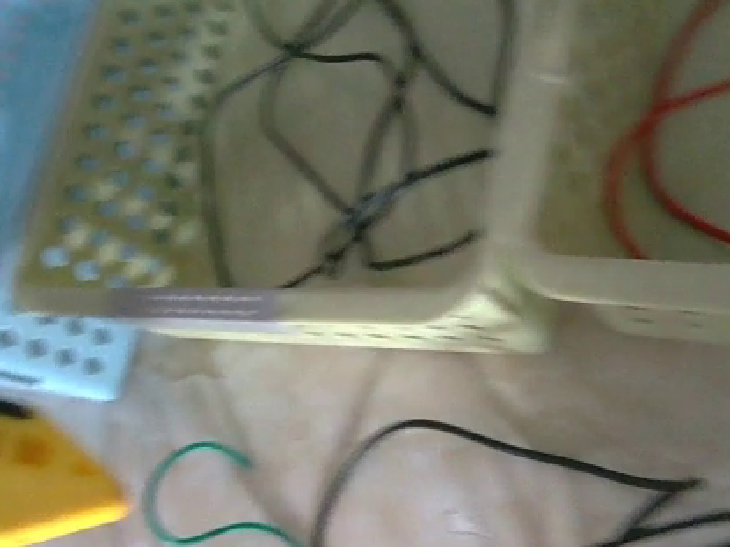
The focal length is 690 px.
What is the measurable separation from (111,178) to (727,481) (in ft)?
0.898

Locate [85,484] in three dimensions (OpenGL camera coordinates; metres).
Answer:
(-0.079, -0.059, -0.192)

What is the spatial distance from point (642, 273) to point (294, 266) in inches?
7.41

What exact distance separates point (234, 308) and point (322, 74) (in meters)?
0.177

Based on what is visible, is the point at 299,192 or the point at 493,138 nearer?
the point at 493,138

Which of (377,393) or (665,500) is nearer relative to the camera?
(665,500)

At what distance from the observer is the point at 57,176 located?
0.977 ft

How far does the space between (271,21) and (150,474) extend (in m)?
0.243

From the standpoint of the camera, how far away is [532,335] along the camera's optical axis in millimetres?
222

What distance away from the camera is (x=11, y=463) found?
0.184 meters

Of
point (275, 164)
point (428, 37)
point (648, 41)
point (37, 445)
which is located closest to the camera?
point (37, 445)

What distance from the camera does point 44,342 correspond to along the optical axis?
30.8 centimetres

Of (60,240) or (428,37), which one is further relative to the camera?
(428,37)

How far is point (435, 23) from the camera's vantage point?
323 mm

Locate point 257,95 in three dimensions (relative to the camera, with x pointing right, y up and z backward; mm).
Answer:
(-55, 91, -370)

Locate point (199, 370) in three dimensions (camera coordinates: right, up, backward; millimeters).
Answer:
(-78, -46, -327)

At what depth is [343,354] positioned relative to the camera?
287mm

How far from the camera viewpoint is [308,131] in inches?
13.43

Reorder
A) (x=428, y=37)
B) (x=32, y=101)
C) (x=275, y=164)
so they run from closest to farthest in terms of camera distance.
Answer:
(x=428, y=37)
(x=275, y=164)
(x=32, y=101)

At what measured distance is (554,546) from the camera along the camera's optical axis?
216 millimetres

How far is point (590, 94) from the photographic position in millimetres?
202

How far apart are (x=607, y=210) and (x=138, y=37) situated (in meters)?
0.235

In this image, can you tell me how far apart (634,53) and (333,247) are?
14.1 cm
